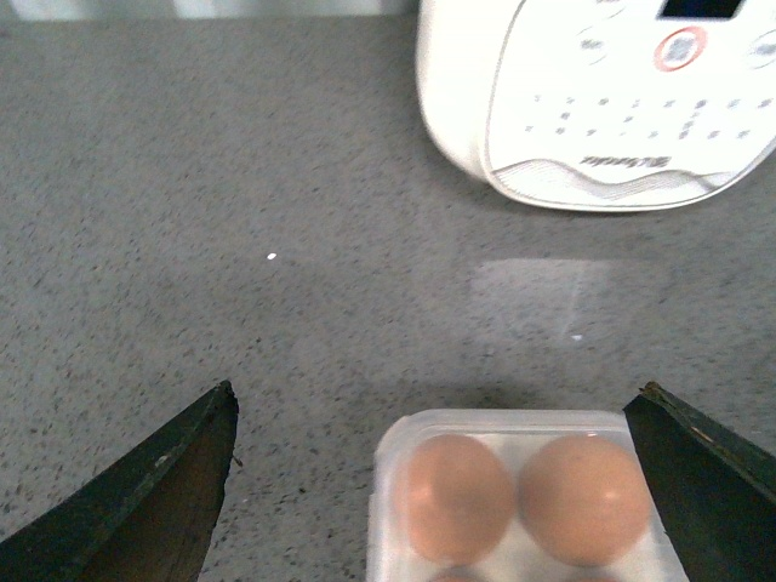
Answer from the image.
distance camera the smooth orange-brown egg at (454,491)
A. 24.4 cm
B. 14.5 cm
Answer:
B.
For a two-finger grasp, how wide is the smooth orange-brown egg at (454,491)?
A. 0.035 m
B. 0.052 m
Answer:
A.
